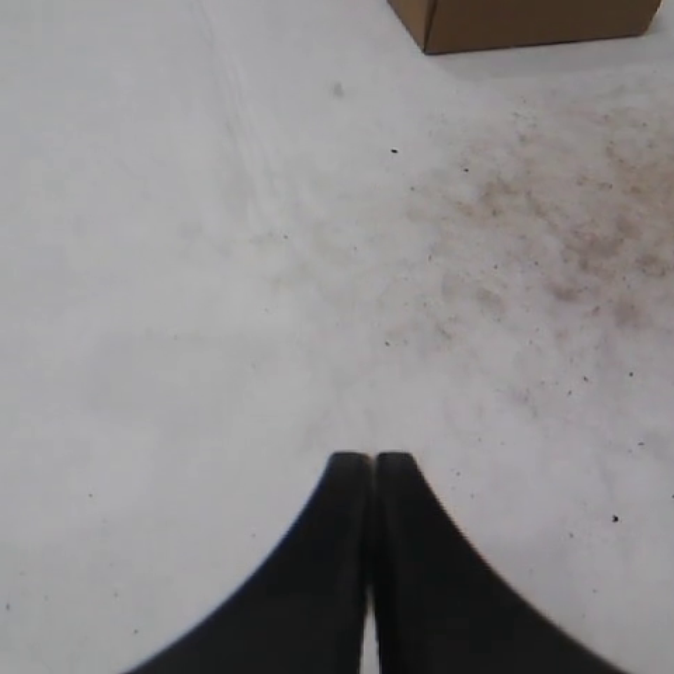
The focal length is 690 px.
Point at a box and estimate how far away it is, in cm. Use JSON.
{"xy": [527, 21], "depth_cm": 39.8}
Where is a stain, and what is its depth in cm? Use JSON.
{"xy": [610, 226], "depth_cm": 31.4}
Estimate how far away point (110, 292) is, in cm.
25.6
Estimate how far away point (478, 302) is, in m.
0.274
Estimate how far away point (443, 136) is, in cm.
34.4
